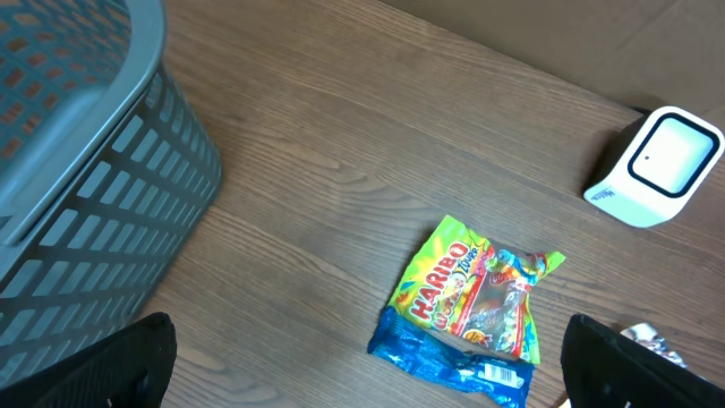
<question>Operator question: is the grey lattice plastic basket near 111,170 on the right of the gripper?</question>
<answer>No</answer>
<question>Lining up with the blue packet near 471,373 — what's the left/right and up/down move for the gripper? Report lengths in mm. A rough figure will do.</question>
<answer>Right by 118 millimetres / down by 268 millimetres</answer>
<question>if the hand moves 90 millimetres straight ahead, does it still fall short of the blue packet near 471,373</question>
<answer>Yes</answer>
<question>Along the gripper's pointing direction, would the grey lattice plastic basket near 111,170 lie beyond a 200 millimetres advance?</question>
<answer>No</answer>
